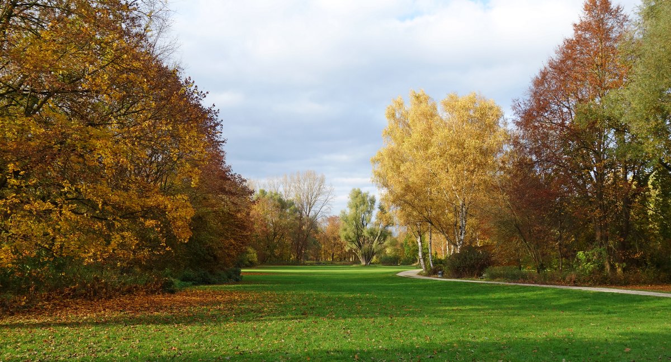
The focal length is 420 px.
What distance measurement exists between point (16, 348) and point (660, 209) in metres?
25.4

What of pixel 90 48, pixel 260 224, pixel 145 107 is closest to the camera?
pixel 90 48

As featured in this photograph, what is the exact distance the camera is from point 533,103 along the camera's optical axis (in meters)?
22.4

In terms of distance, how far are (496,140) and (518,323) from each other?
1866cm

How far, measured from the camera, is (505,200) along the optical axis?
24.7m

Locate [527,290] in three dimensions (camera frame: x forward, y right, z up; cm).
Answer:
(1861, 841, -479)

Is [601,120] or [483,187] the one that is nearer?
[601,120]

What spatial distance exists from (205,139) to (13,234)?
661cm

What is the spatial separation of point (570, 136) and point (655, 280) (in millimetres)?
7727

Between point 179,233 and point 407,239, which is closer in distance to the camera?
point 179,233

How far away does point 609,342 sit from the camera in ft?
27.5

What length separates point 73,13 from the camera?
9172 millimetres

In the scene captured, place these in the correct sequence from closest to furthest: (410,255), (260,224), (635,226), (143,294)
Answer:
(143,294) → (635,226) → (260,224) → (410,255)

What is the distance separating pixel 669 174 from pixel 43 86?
83.5 feet

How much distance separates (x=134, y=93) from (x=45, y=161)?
351 cm

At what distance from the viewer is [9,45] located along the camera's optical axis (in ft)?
29.4

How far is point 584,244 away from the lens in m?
23.2

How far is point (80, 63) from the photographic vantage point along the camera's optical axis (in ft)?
29.9

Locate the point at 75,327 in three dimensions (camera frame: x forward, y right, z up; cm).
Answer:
(966, -591, -334)

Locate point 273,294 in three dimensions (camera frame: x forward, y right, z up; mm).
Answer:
(18547, -2721, -4942)

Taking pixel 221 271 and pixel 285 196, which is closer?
pixel 221 271

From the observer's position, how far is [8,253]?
8.95m

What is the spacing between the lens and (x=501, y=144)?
91.6ft
